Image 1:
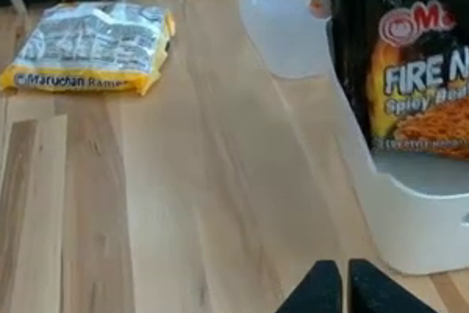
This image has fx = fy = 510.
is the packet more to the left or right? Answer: Left.
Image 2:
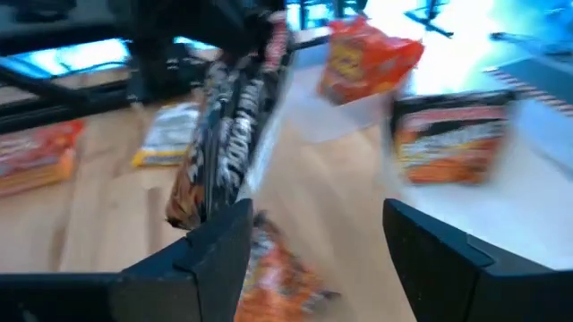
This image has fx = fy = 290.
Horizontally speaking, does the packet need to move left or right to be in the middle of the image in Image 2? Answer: Left.
